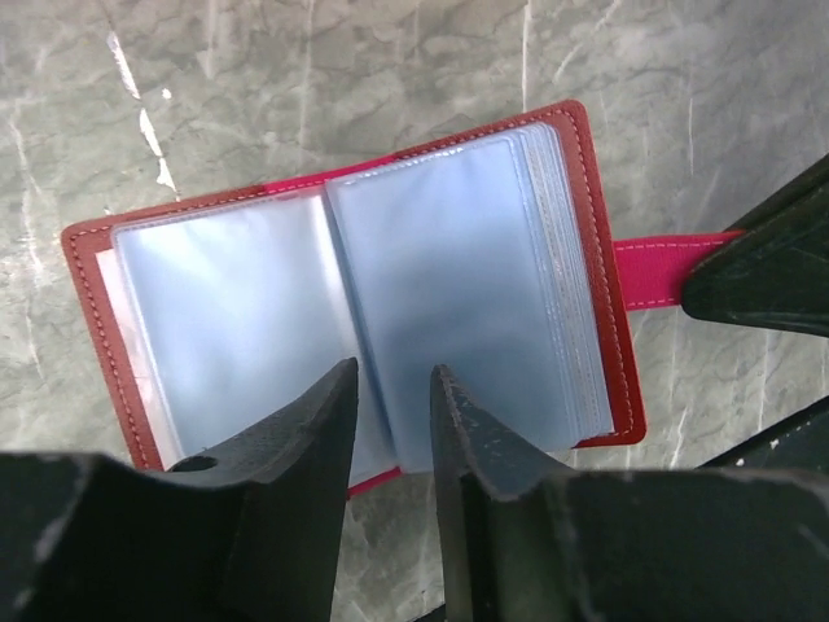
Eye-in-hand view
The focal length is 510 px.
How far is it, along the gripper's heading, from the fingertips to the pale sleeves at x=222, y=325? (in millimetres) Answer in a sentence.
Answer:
Along the gripper's pointing direction, the pale sleeves at x=222, y=325 lie ahead of the fingertips by 6 millimeters.
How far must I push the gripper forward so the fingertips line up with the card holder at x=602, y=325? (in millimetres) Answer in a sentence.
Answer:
The approach-axis offset between the TCP and the card holder at x=602, y=325 is 11 millimeters.
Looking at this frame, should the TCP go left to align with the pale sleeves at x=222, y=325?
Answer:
yes
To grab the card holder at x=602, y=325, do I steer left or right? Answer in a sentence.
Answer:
Relative to the end effector, the card holder at x=602, y=325 falls on the right.
